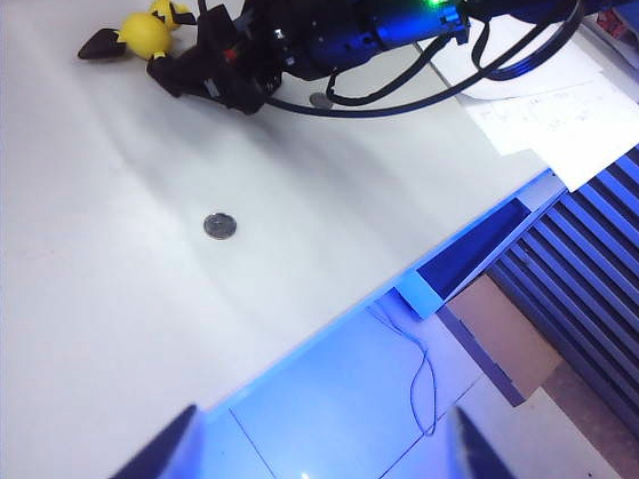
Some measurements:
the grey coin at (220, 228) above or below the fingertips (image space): above
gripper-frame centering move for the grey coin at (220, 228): 8.4 centimeters to the left, 8.2 centimeters down
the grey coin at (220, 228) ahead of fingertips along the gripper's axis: 19.8 centimeters
